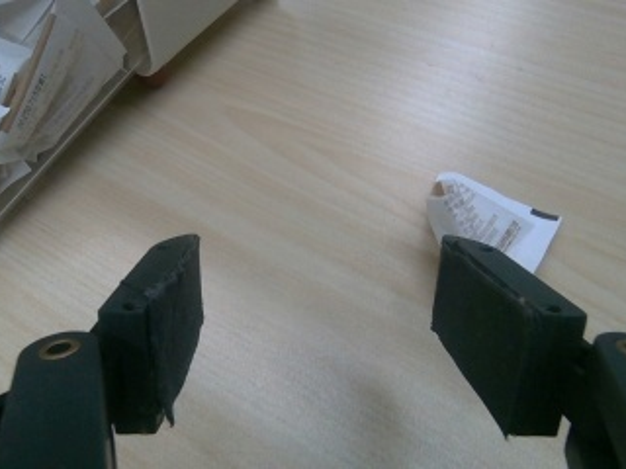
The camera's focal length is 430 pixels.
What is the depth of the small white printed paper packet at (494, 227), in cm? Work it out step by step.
True size ~ 4.7 cm
Opposite edges: (426, 198), (547, 250)
Size in the image = sqrt((547 - 426)**2 + (250 - 198)**2) = 132 px
Distance from the camera = focal length * true size / size in the image = 430 * 4.7 / 132 = 15.3 cm
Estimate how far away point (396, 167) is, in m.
0.186
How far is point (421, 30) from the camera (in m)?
0.252
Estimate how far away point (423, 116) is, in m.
0.206
